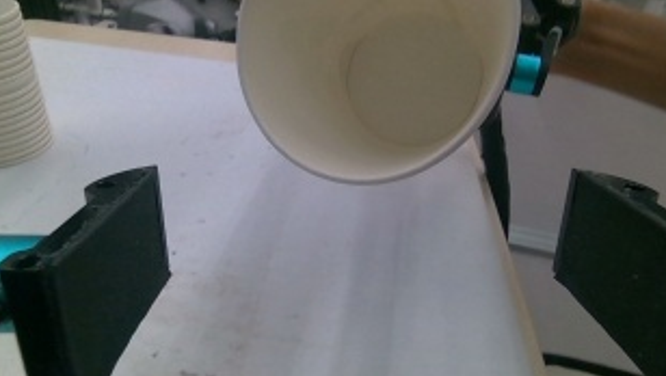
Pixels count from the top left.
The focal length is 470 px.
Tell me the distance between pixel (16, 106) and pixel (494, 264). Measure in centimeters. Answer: 33.5
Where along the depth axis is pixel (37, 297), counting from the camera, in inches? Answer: 2.4
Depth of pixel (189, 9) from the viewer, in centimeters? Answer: 197.0
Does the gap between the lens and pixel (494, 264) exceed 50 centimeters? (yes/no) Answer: No.
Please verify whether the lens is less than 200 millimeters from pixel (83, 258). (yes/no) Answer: Yes.
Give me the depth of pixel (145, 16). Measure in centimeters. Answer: 184.9
